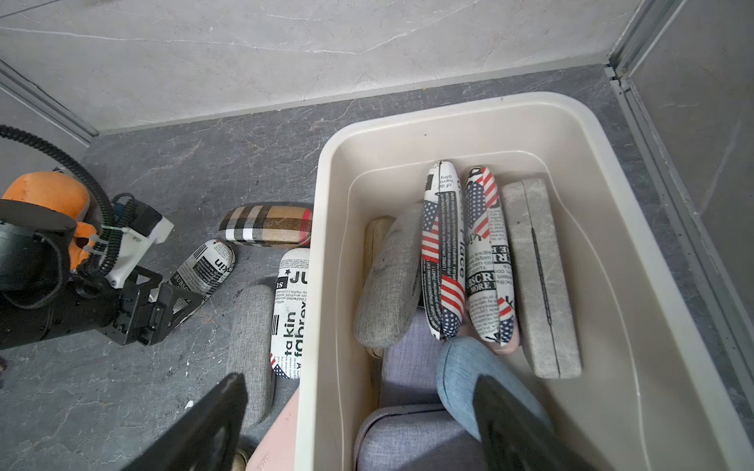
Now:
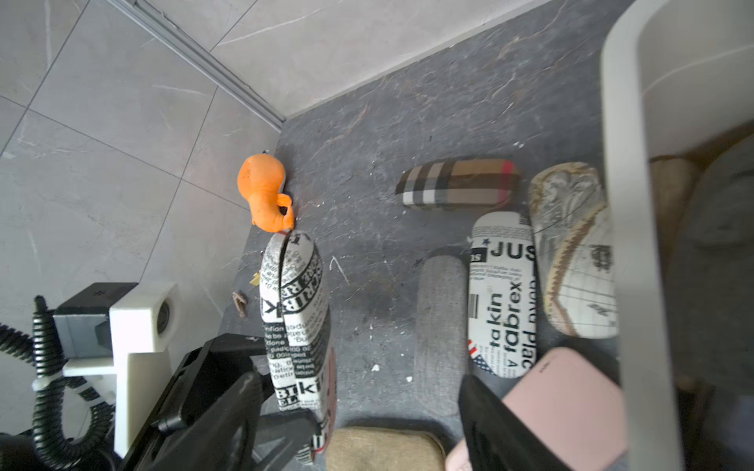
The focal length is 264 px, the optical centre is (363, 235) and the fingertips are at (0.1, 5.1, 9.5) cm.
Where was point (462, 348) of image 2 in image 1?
[265, 362]
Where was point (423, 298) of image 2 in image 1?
[237, 324]
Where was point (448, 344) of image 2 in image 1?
[254, 361]
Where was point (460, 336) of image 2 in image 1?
[264, 352]
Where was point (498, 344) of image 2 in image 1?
[291, 352]
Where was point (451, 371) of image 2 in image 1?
[254, 384]
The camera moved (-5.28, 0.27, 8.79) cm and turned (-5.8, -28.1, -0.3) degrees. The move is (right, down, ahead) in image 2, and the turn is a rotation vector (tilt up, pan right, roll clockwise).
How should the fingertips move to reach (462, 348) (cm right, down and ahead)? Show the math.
In image 1: (265, 362)
Lens distortion: small
Corrected for the turn = (265, 362) rotated by (5.8, 28.1, 0.3) degrees = (400, 324)
Disparity in x = 400 − 462 = -62 px
Pixels from centre = 400 − 363 = 37 px
Depth = (focal length × move right − pixels from centre × move ahead) / disparity = (264 × (-5.28) − 37 × 8.79) / (-62) = (-1393.92 − 325.23) / (-62) = -1719.15 / (-62) = 27.7 cm
Right of the camera ≈ 10.5 cm
Down from the camera ≈ 11.0 cm
Offset = (right, down, depth) − fingertips = (10.5, 11.0, 27.7) − (0.1, 5.1, 9.5) = (10.4, 5.9, 18.2) cm
Between the fingers? no
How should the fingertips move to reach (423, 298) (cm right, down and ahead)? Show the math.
In image 1: (237, 324)
Lens distortion: small
Corrected for the turn = (237, 324) rotated by (5.8, 28.1, 0.3) degrees = (376, 287)
Disparity in x = 376 − 423 = -47 px
Pixels from centre = 376 − 363 = 13 px
Depth = (focal length × move right − pixels from centre × move ahead) / disparity = (264 × (-5.28) − 13 × 8.79) / (-47) = (-1393.92 − 114.27) / (-47) = -1508.19 / (-47) = 32.1 cm
Right of the camera ≈ 7.4 cm
Down from the camera ≈ 7.0 cm
Offset = (right, down, depth) − fingertips = (7.4, 7.0, 32.1) − (0.1, 5.1, 9.5) = (7.3, 1.9, 22.6) cm
Between the fingers? no
